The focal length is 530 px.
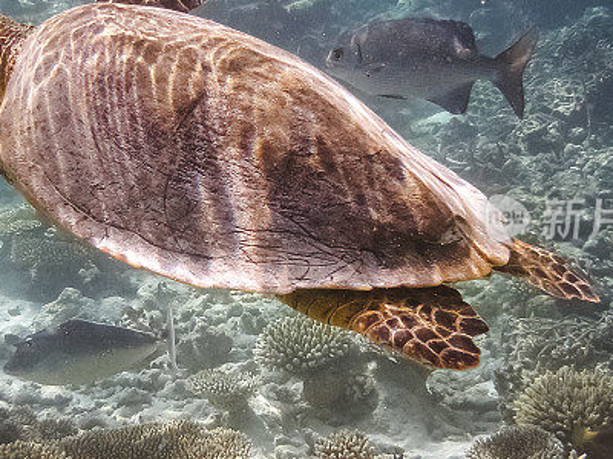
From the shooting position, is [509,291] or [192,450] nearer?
[192,450]

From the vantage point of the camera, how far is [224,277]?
2.03 metres

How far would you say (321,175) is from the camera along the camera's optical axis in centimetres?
213

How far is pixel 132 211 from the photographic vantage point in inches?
87.1

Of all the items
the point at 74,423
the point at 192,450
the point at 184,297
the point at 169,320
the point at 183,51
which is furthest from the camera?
the point at 184,297

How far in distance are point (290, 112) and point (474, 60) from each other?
495cm

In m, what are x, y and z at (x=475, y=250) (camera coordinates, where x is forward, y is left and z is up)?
(2.19, -0.62, -0.08)

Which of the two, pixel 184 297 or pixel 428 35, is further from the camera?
pixel 184 297

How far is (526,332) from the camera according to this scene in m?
6.88

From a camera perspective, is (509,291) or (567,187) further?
(567,187)

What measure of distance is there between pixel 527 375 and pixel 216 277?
4948 mm

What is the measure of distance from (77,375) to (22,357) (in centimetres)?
67

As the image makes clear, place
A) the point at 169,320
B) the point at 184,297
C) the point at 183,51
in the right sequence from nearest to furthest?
the point at 183,51 < the point at 169,320 < the point at 184,297

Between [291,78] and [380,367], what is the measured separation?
473 centimetres

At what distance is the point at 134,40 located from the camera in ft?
8.34

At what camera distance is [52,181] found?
7.80 ft

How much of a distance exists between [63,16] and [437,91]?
194 inches

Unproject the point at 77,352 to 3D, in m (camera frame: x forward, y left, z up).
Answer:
(5.61, 2.56, -1.38)

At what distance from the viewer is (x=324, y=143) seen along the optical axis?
2.16 meters

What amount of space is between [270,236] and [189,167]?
460mm

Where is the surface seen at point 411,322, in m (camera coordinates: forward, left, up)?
(1.99, -0.35, -0.33)

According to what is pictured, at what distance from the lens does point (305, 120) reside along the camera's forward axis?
2186mm

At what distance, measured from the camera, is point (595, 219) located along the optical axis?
9.00m
